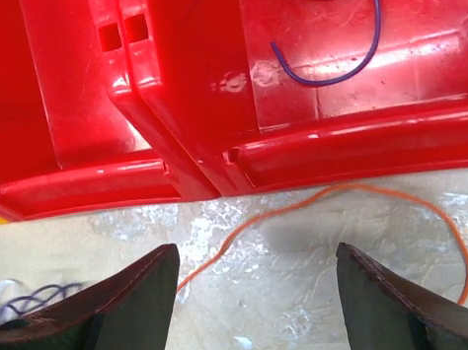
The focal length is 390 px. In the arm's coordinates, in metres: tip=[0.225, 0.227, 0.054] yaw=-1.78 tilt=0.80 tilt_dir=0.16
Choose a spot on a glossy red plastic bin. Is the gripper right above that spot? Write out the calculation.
Glossy red plastic bin: pixel (370, 142)
Spot straight below the gripper: (286, 232)
Error right in the image ≈ 0.041 m
Error up in the image ≈ 0.042 m
Image right, in the arm's axes = (cos(yaw), sin(yaw)) = (cos(-1.78), sin(-1.78)) = (-0.208, -0.978)
Image up, in the arm's axes = (-sin(yaw), cos(yaw)) = (0.978, -0.208)
Move = error right × image right + error up × image up = 0.041 × (-0.208, -0.978) + 0.042 × (0.978, -0.208) = (0.033, -0.049) m
Goal = tip + move = (0.225, 0.227) + (0.033, -0.049) = (0.258, 0.178) m
Length of the move = √(0.033² + (-0.049)²) = 0.059 m
Lined up (within 0.02 m)? 0.059 ≥ 0.02, so no
